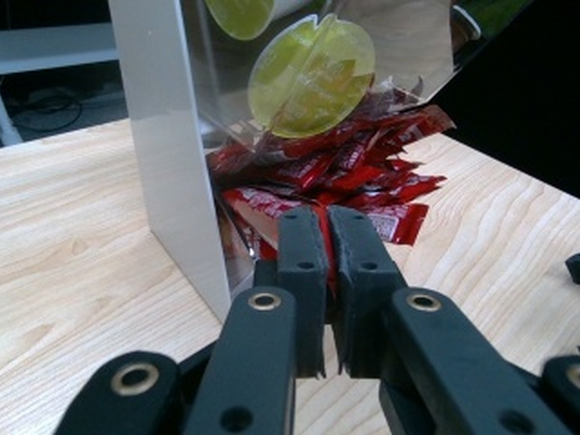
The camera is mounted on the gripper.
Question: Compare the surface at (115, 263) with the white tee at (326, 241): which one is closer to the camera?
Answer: can't see any white tee

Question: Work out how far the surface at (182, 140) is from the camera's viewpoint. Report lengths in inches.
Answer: 7.7

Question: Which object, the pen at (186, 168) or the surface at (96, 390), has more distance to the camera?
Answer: not visible

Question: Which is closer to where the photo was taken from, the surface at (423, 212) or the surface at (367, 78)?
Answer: surface at (367, 78)

